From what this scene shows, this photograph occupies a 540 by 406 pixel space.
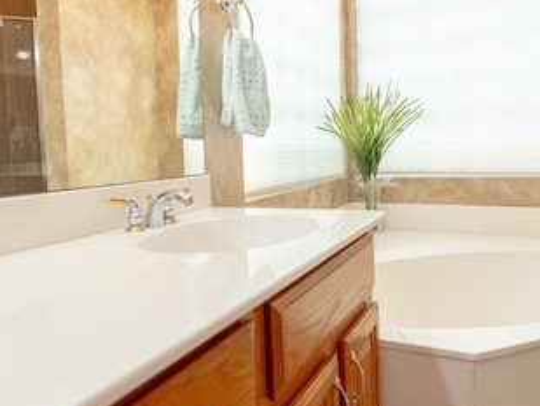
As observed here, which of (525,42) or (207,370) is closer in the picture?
(207,370)

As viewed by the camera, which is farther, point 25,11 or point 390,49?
point 390,49

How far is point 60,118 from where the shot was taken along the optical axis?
1.11 metres

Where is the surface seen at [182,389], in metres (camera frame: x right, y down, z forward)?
(-0.09, 0.19, 0.54)

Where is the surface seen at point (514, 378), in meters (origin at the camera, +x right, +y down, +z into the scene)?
(0.66, 0.47, 1.36)

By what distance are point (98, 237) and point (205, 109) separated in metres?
0.61

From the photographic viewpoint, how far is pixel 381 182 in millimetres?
2603

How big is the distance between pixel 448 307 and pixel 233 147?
3.99 ft

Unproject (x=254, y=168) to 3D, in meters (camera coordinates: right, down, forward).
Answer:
(-0.06, -0.14, 1.95)

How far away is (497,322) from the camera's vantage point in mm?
2180

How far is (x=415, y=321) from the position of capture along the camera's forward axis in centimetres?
220

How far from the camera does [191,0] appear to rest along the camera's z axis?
4.96ft

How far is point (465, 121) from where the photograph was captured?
2.60 meters

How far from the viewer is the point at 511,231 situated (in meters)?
2.50

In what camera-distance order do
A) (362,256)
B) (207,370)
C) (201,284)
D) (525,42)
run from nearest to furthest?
(207,370), (201,284), (362,256), (525,42)

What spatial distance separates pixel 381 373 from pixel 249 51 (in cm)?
109

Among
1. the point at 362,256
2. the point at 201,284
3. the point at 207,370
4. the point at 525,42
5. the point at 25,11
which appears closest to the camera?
the point at 207,370

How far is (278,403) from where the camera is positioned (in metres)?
0.79

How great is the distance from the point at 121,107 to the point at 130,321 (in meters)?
0.86

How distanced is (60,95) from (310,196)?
4.81 ft

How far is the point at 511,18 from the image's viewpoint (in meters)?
2.42

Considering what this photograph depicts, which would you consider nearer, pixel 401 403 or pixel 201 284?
pixel 201 284

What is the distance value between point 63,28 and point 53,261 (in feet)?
1.73
